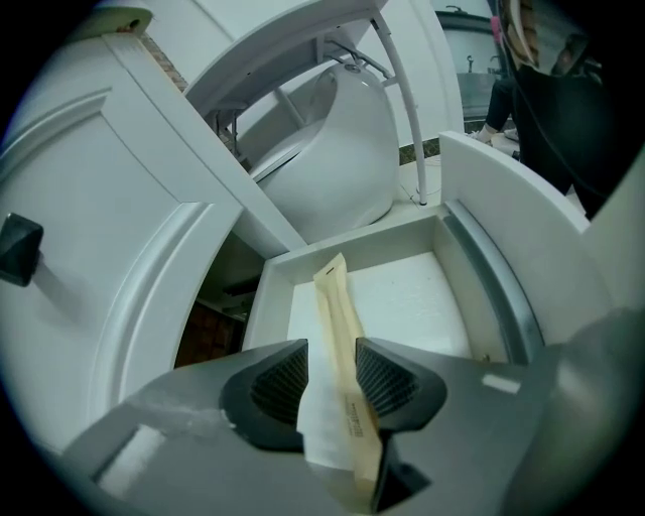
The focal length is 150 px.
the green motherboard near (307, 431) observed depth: Not visible.
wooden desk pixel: Not in this picture.
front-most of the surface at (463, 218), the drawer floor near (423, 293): The surface at (463, 218).
